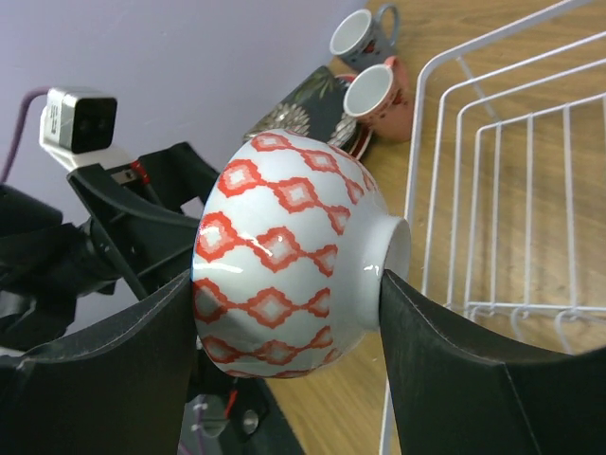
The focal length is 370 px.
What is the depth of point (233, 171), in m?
0.129
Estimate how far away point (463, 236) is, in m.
0.391
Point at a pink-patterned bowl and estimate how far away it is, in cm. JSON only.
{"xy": [297, 239], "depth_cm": 11.9}
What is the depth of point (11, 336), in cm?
31.5
